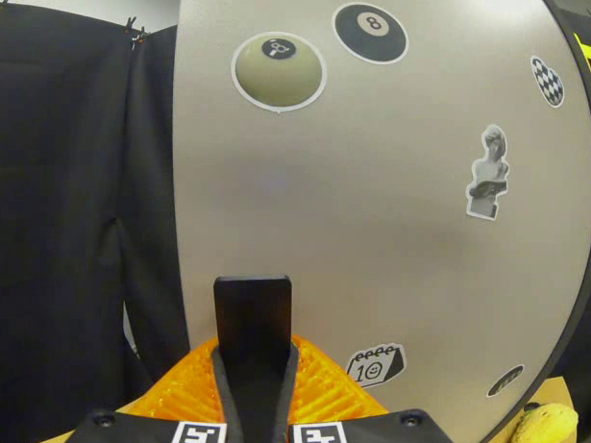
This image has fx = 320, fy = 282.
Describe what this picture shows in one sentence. A gripper with orange ribbed parts and black-and-white markers is in front of a large grey surface decorated with stickers, with black curtains hanging on the left and a yellow object at the bottom right.
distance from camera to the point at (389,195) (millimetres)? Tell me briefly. About 138 mm.
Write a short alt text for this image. Gripper facing a sticker-covered grey surface
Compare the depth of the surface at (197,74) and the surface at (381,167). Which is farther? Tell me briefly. The surface at (381,167), by depth.
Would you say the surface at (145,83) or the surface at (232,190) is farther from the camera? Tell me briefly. The surface at (145,83).
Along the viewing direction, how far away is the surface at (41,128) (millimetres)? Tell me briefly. Around 278 mm.
